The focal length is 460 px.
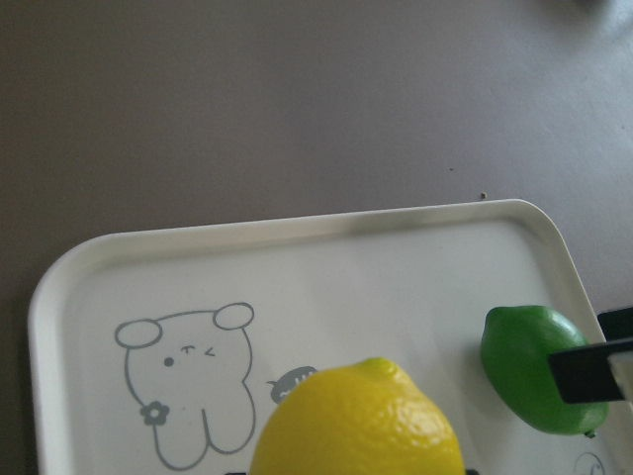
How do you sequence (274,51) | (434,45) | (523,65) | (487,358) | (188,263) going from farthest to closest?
(523,65), (434,45), (274,51), (487,358), (188,263)

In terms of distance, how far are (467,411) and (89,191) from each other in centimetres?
22.0

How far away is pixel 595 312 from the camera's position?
318 millimetres

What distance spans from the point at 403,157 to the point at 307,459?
0.212 metres

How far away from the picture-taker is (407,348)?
0.246m

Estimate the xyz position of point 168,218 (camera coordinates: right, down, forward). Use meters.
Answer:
(-0.071, -0.011, 0.221)

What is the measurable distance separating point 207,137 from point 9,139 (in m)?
0.089

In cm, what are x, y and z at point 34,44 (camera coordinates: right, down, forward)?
(-13.9, -9.7, 22.5)

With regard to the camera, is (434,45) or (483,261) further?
(434,45)

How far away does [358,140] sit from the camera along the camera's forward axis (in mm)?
287

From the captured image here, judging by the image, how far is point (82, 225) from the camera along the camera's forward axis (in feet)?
0.672

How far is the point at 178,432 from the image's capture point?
189 mm

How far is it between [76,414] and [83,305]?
0.140ft

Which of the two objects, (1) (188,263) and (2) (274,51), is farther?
(2) (274,51)

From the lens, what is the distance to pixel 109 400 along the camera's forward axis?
0.183 metres

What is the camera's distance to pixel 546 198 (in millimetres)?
340

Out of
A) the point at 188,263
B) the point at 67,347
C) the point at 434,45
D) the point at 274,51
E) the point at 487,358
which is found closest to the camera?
the point at 67,347

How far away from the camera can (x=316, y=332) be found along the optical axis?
0.229 metres

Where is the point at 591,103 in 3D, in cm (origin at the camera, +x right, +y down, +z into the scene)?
(24.8, -12.4, 41.4)

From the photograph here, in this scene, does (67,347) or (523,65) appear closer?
(67,347)

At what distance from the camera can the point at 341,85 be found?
298 millimetres

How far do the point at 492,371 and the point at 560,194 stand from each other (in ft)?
0.561

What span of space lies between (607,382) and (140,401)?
202 mm
